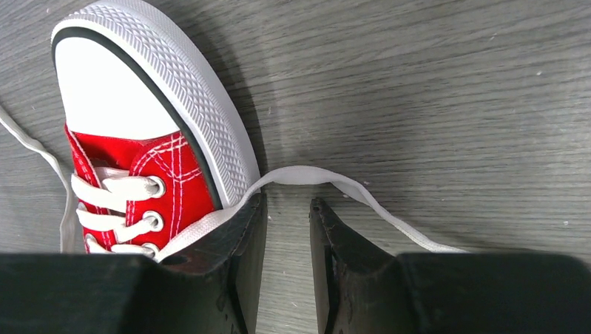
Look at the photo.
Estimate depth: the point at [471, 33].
4.1 inches
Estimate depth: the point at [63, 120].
8.5 inches
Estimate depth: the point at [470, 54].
4.2 inches
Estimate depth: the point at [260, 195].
5.8 inches
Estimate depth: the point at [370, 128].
5.1 inches
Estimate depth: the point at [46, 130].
9.0 inches
